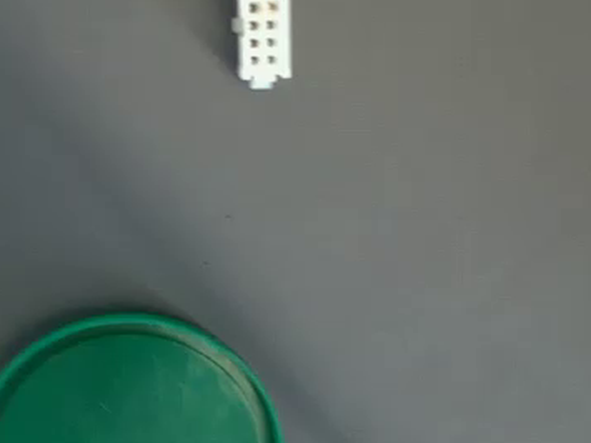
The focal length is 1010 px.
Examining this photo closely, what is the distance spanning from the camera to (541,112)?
0.931 ft

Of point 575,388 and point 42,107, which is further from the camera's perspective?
point 575,388

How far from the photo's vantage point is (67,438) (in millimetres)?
272

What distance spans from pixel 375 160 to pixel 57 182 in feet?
0.28

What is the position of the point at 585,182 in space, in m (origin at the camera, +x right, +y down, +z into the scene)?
(0.081, -0.011, 0.290)

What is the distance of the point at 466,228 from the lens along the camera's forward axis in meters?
0.29

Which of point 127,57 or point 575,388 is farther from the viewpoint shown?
point 575,388

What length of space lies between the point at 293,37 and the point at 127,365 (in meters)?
0.10

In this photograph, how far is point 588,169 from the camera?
0.29 meters

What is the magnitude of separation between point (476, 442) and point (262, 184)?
0.330ft

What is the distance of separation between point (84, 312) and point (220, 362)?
4.0 cm

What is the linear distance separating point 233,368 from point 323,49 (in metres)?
0.09

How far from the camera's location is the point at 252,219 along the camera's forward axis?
0.900ft

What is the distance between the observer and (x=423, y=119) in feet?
0.91

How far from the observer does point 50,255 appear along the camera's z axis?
26.6 centimetres

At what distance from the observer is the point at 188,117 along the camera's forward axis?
266 millimetres

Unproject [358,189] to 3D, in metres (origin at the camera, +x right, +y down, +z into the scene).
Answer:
(0.017, -0.009, 0.278)

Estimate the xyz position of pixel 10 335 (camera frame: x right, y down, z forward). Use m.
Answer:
(-0.077, 0.031, 0.268)

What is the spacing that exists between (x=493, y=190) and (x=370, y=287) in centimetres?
4.3

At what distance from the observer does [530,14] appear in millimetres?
278
